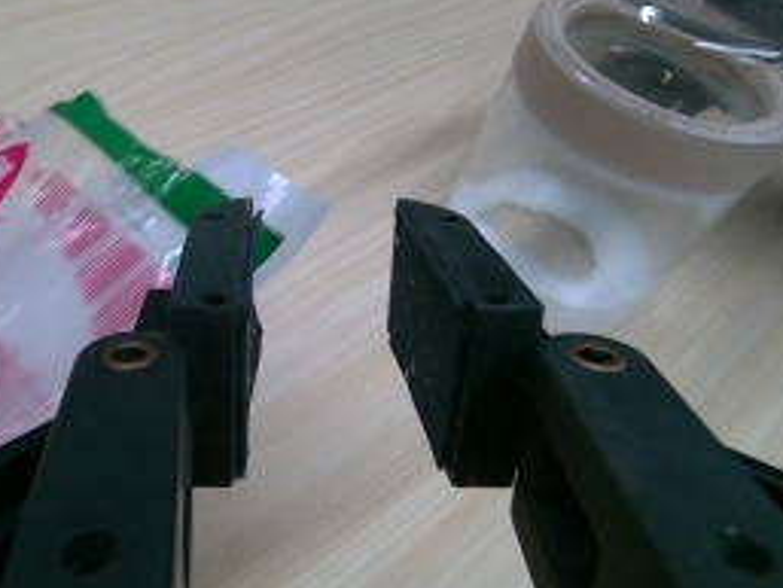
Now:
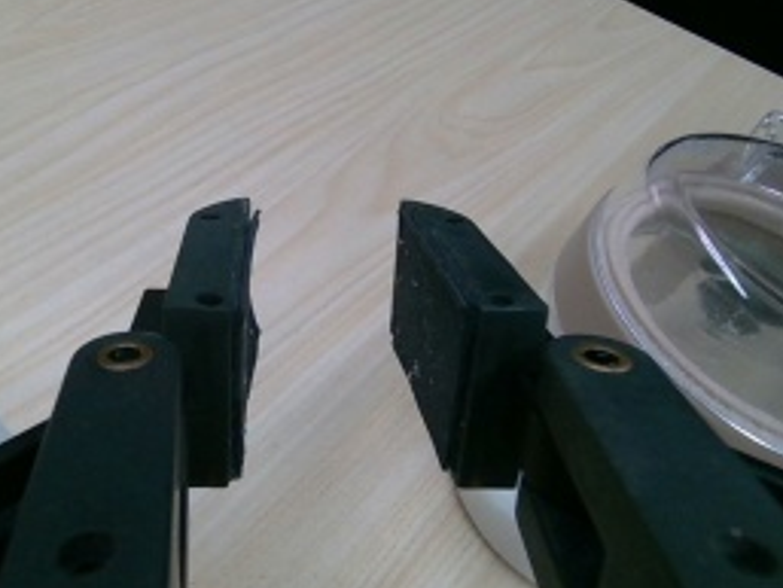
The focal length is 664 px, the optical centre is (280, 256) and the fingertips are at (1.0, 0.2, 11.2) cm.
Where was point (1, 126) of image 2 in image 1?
[174, 37]
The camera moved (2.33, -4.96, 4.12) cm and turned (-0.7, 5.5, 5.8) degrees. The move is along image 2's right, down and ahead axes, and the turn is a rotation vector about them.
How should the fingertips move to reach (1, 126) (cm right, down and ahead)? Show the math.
In image 1: (174, 37)
Lens distortion: small
Corrected for the turn = (174, 37) rotated by (0.7, -5.5, -5.8) degrees = (84, 38)
Parallax in y = 38 - 126 = -88 px
Pixels from centre = 38 - 256 = -218 px
Depth = (focal length · move down - pixels from centre · move ahead) / parallax = (664 · (-4.96) - (-218) · 4.12) / (-88) = (-3293.44 - (-898.16)) / (-88) = -2395.28 / (-88) = 27.2 cm
Right of the camera = (x - centre x) · depth / focal length = (1 - 280) · 27.2 / 664 = -11.4 cm
Down from the camera = (y - centre y) · depth / focal length = (126 - 256) · 27.2 / 664 = -5.3 cm
From the fingertips = (right, down, depth) - fingertips = (-11.4, -5.3, 27.2) - (1.0, 0.2, 11.2) = (-12.4, -5.5, 16.0) cm
Between the fingers? no
